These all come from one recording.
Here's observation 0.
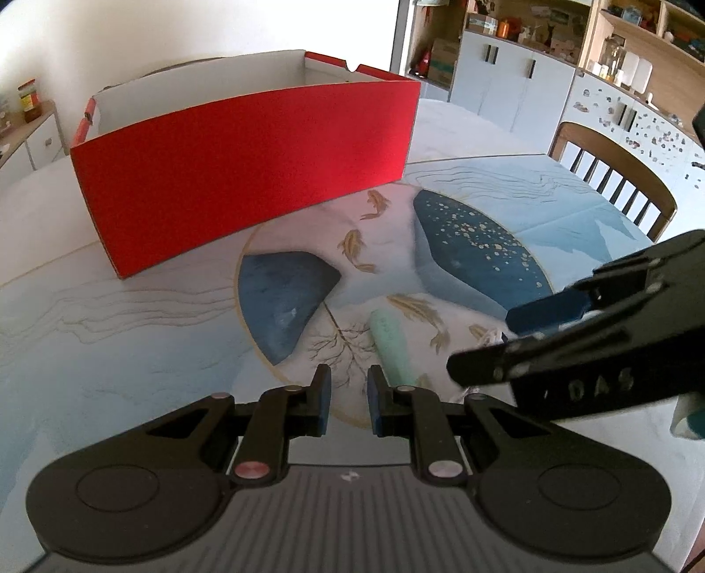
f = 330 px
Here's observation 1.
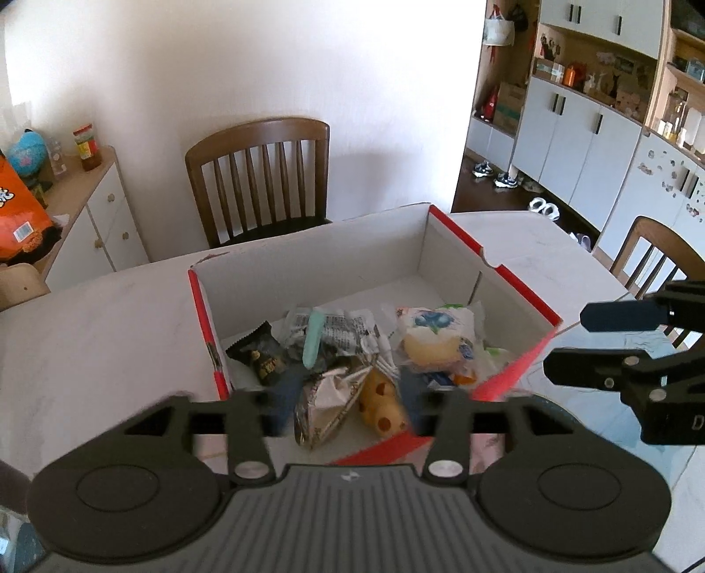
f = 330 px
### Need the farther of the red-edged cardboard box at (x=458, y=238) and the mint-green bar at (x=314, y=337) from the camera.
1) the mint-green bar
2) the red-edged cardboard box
2

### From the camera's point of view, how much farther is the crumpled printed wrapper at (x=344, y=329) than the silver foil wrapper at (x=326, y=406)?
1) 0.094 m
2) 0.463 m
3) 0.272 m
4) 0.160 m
1

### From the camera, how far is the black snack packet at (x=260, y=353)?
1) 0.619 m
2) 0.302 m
2

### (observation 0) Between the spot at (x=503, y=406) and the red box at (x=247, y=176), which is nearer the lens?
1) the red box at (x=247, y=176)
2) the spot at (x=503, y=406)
2

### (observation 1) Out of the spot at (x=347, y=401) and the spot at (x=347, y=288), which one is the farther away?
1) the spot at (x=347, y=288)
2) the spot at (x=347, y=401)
1

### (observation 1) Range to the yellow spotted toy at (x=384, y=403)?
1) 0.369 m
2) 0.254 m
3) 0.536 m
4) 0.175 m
2

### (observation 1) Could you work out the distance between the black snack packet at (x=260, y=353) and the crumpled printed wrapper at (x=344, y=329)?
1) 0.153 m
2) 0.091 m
2

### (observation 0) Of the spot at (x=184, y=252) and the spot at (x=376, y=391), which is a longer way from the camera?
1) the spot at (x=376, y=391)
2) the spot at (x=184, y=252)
2

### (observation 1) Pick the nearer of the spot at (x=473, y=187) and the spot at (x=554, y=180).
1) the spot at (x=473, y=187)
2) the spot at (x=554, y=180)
2

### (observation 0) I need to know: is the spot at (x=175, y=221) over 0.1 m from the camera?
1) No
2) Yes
2

